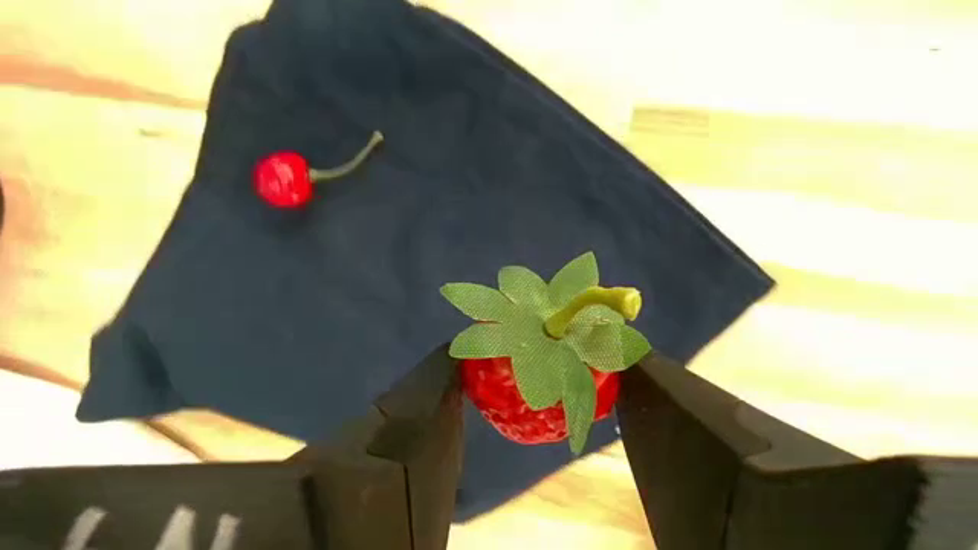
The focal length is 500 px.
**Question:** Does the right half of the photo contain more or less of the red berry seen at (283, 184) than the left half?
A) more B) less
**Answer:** B)

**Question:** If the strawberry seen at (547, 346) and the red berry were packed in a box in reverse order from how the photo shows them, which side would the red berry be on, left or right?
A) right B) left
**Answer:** A)

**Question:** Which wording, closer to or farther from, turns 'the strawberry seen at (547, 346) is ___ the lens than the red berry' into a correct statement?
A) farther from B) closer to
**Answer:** B)

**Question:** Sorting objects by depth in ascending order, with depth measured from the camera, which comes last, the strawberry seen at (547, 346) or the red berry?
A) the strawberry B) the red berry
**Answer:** B)

